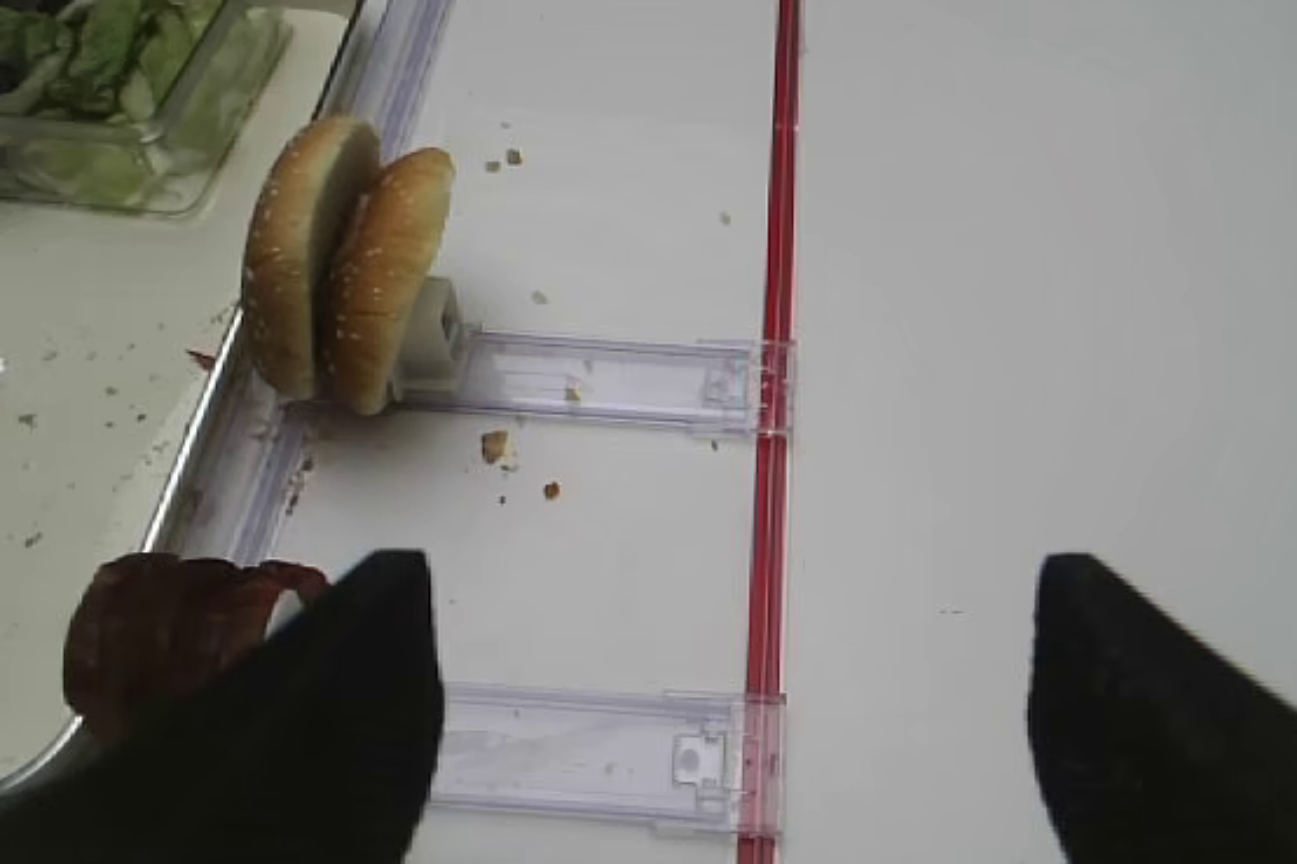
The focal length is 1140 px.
In the real world, how wide is the bun halves?
=> 1.0 in.
Give me the direct distance from the bun halves at pixel (345, 279) to the white table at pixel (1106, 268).
=> 11.3 in.
real length of the bun halves?
=> 3.2 in.
What is the direct line distance between the meat patties at pixel (158, 638) and the tray at pixel (76, 504)?
=> 4.5 in.
